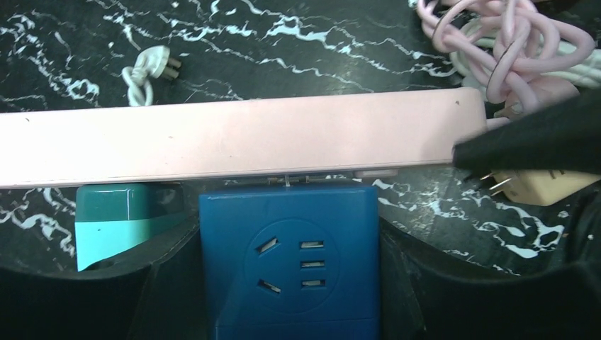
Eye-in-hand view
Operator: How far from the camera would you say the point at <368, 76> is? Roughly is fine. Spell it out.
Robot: Twelve inches
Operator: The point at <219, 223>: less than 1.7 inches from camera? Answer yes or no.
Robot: No
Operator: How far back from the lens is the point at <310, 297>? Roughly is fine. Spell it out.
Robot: Four inches
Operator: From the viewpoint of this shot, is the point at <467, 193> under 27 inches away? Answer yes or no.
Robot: Yes
